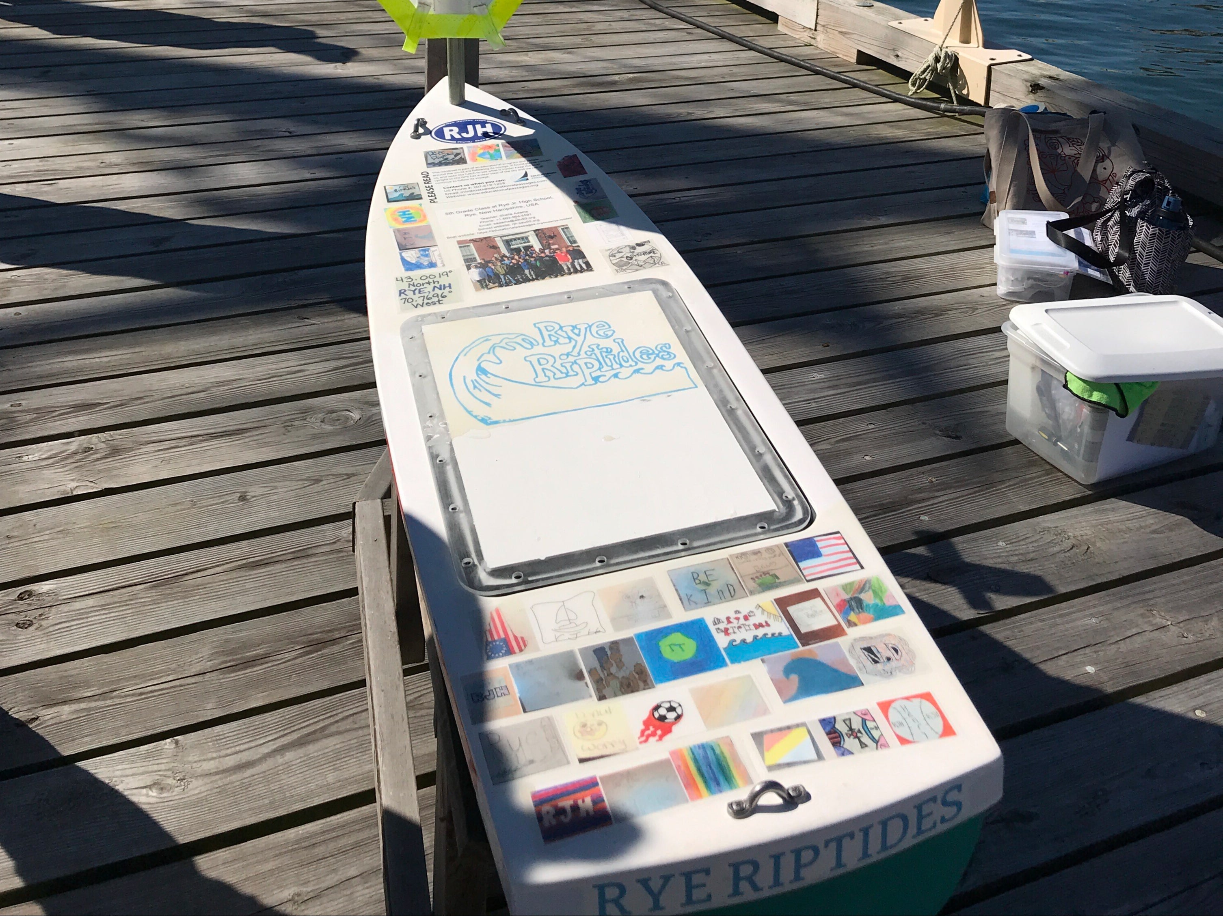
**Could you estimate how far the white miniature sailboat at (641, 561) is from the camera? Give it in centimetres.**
217.6 centimetres

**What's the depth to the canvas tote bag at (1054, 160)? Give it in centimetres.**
339.3 centimetres

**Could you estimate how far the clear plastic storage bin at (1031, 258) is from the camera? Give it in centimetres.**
320.8 centimetres

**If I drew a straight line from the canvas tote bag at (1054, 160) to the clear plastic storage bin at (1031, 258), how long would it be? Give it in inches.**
12.3 inches

